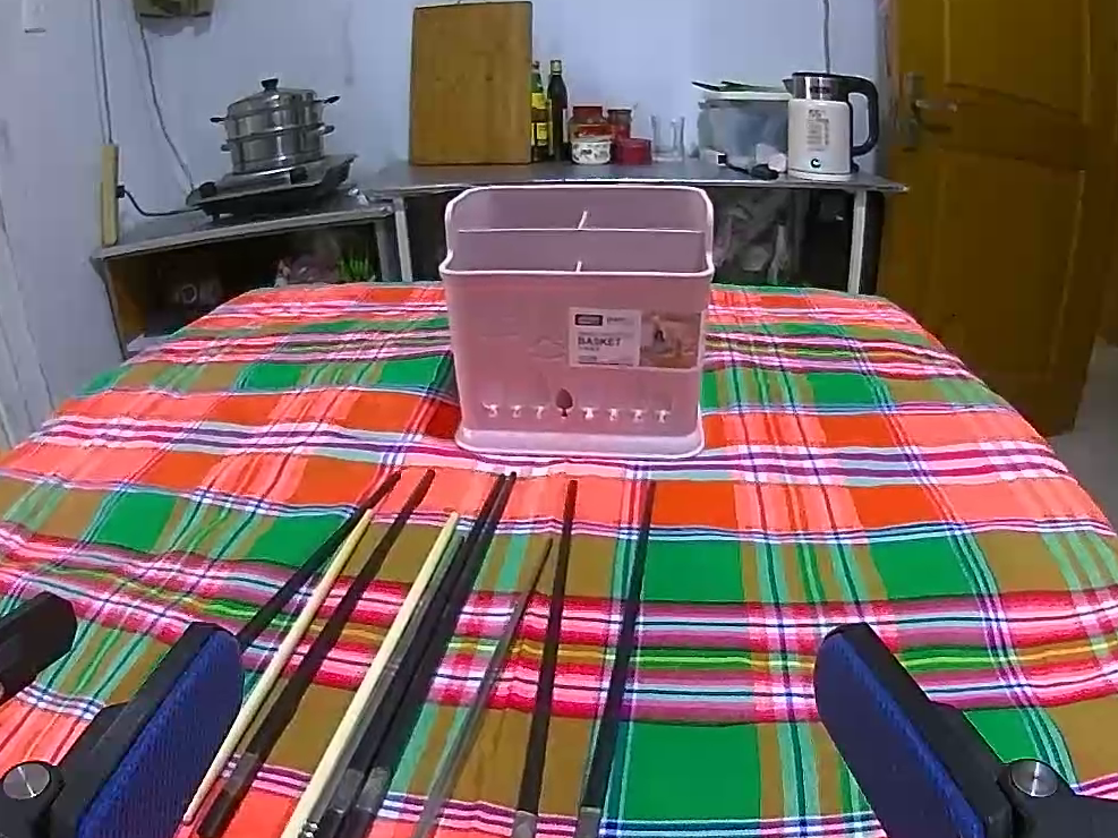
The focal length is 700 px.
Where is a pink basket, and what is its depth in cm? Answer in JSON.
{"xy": [574, 290], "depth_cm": 35.7}
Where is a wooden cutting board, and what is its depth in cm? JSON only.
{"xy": [468, 76], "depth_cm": 161.5}
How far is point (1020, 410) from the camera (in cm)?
167.8
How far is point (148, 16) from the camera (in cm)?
148.9
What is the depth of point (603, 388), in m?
0.386
